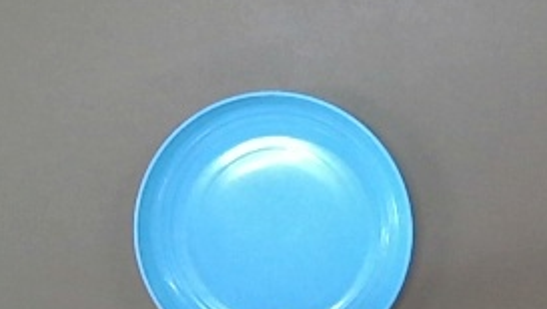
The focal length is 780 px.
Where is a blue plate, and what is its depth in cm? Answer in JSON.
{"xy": [271, 207], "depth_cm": 56.7}
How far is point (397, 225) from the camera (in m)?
0.551
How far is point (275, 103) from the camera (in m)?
0.551
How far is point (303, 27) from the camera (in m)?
0.565
